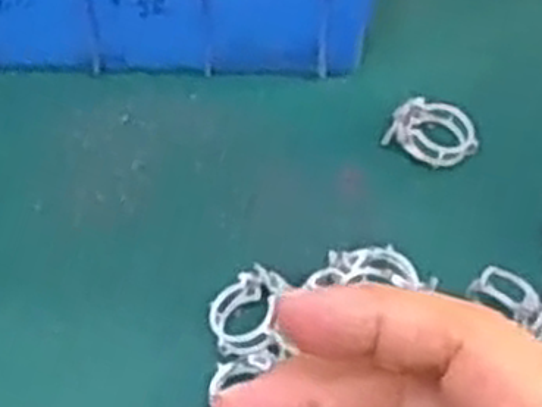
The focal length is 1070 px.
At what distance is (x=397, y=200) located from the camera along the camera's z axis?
0.416 meters

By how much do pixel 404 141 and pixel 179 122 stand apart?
8.9 cm

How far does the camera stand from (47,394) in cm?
36.1

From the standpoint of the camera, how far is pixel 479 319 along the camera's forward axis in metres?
0.220

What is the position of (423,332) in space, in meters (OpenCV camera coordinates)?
(0.030, 0.025, 0.223)

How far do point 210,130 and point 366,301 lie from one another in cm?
21.5

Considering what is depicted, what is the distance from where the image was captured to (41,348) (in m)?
0.370

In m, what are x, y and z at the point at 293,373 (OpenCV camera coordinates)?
(0.004, 0.037, 0.241)

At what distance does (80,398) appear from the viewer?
36.3 centimetres

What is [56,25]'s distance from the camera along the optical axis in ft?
1.394

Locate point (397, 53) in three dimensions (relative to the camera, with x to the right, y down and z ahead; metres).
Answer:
(0.052, -0.063, 0.456)

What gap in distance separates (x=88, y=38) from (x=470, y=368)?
0.261 metres

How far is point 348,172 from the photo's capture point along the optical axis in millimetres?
422

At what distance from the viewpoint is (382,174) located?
16.58 inches

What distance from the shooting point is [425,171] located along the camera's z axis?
420 mm
